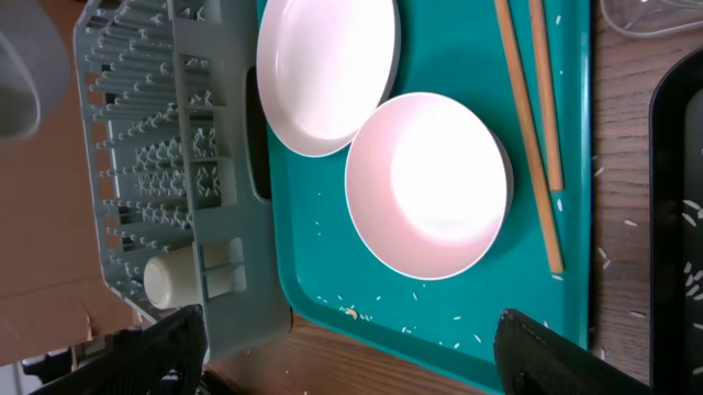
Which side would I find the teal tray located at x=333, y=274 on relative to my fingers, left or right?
Left.
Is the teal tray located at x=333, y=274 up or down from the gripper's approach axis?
Down.
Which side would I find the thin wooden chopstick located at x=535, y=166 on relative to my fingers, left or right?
Right.
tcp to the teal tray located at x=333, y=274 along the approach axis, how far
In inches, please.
8.8 in.
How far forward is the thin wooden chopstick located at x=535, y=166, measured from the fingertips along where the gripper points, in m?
0.132 m.
